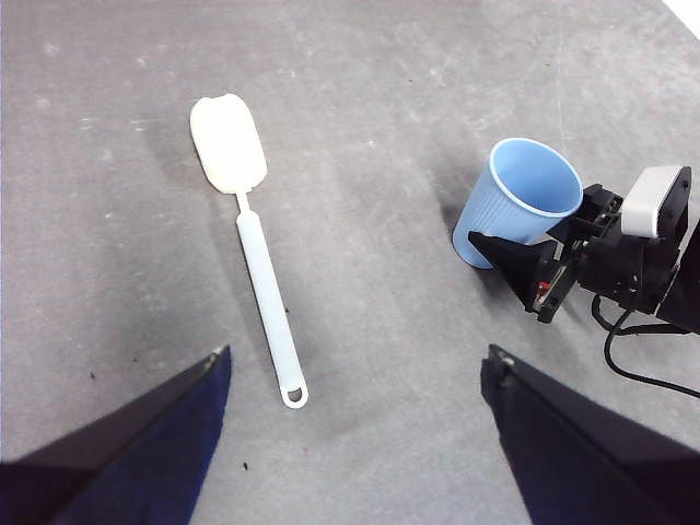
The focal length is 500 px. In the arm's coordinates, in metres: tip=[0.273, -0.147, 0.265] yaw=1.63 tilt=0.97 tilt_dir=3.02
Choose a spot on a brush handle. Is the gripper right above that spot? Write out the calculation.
Brush handle: pixel (290, 376)
Going straight down, the gripper lands at: (267, 505)
Gap right in the image ≈ 0.007 m
Gap up in the image ≈ 0.085 m
Image right, in the arm's axes = (cos(yaw), sin(yaw)) = (cos(1.63), sin(1.63)) = (-0.059, 0.998)
Image up, in the arm's axes = (-sin(yaw), cos(yaw)) = (-0.998, -0.059)
Move = gap right * image right + gap up * image up = 0.007 * (-0.059, 0.998) + 0.085 * (-0.998, -0.059) = (-0.085, 0.002) m
New position = tip + move = (0.273, -0.147) + (-0.085, 0.002) = (0.188, -0.145) m
Length of the move = sqrt((-0.085)^2 + 0.002^2) = 0.085 m
Lined up (within 0.02 m)? 0.085 >= 0.02, so no
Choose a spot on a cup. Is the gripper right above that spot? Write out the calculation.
Cup: pixel (528, 188)
Going straight down, the gripper lands at: (267, 505)
Gap right in the image ≈ 0.209 m
Gap up in the image ≈ 0.264 m
Image right, in the arm's axes = (cos(yaw), sin(yaw)) = (cos(1.63), sin(1.63)) = (-0.059, 0.998)
Image up, in the arm's axes = (-sin(yaw), cos(yaw)) = (-0.998, -0.059)
Move = gap right * image right + gap up * image up = 0.209 * (-0.059, 0.998) + 0.264 * (-0.998, -0.059) = (-0.276, 0.193) m
New position = tip + move = (0.273, -0.147) + (-0.276, 0.193) = (-0.003, 0.046) m
Length of the move = sqrt((-0.276)^2 + 0.193^2) = 0.337 m
Lined up (within 0.02 m)? 0.337 >= 0.02, so no
